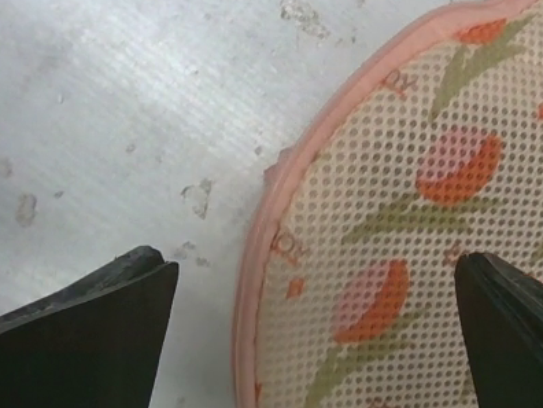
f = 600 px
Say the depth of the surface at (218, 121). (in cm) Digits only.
22.4
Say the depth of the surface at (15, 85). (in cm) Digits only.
21.8
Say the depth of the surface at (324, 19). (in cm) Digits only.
22.8
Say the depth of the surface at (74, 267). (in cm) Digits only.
21.8
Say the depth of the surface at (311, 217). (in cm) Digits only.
17.5
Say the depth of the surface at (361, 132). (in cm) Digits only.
16.9
